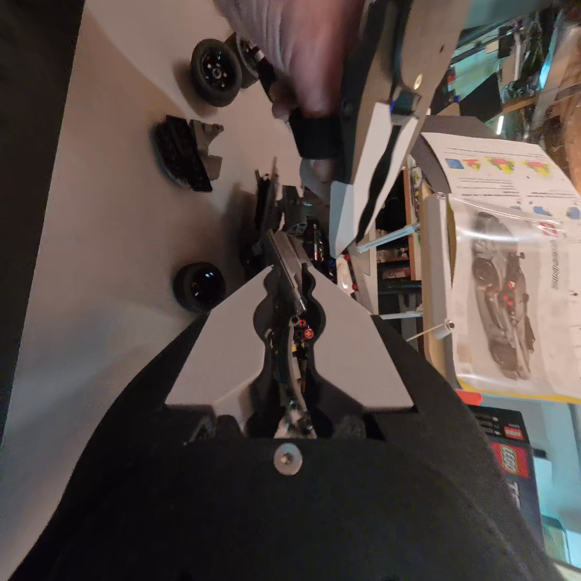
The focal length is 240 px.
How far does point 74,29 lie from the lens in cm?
14.5

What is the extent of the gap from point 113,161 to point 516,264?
47.2cm

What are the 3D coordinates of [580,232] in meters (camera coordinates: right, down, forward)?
(0.487, -0.098, 0.410)

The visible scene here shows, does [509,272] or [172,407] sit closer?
[172,407]

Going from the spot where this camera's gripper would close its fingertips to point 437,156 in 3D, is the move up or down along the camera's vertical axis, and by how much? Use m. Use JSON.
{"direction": "up", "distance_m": 0.203}

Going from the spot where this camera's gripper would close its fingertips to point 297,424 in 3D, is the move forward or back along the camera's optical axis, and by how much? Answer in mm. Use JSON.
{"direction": "forward", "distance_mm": 29}

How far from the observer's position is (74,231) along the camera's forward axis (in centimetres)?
14.6

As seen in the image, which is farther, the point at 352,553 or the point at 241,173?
the point at 241,173

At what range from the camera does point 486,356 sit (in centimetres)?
30.8

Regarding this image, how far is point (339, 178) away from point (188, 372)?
0.13 metres

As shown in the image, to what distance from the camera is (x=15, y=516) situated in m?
0.12

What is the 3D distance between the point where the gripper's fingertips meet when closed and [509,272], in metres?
0.35

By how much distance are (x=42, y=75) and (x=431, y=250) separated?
397 millimetres

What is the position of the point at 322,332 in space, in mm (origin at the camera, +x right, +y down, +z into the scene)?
(12, 16, 94)

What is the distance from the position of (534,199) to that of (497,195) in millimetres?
78

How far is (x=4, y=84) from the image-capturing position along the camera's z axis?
113mm

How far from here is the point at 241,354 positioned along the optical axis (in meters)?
0.08

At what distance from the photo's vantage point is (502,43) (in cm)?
181.4

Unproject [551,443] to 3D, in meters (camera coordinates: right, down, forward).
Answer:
(4.257, 2.498, 3.980)

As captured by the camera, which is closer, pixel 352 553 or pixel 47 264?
pixel 352 553

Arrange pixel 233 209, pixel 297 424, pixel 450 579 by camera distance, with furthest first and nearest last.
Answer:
pixel 233 209 > pixel 297 424 > pixel 450 579

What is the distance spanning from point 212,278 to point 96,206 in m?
0.09

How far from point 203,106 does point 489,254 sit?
1.277 ft

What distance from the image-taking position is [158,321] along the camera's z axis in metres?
0.18

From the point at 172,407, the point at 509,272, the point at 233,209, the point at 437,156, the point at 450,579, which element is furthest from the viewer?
the point at 437,156

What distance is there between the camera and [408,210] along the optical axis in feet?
5.57

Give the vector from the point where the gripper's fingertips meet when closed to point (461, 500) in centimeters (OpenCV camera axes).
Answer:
(3.0, 5.3, -10.8)
